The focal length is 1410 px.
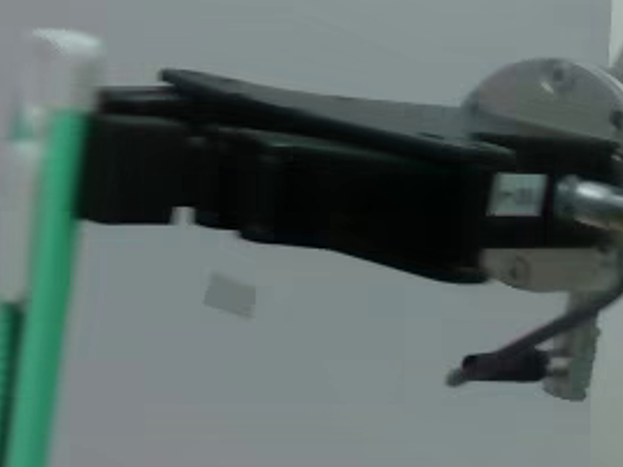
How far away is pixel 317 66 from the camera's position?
0.836 meters

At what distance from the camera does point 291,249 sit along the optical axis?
0.835 metres

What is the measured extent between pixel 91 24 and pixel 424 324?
0.884ft

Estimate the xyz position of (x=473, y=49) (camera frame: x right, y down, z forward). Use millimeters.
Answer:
(91, -105, 823)

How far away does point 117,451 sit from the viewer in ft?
2.781

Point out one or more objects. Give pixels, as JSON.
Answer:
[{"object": "art knife", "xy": [19, 405]}]

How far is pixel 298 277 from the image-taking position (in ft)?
2.740

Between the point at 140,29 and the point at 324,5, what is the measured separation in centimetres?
11.2

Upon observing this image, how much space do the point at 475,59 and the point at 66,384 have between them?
311mm

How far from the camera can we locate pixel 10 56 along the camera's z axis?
86.4cm

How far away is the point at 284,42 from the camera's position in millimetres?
839

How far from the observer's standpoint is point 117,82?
2.802 feet

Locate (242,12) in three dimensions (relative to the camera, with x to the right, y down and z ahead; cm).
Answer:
(-4.0, -13.2, 84.4)

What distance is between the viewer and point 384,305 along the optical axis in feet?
2.716

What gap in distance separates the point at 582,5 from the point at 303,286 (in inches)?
8.75
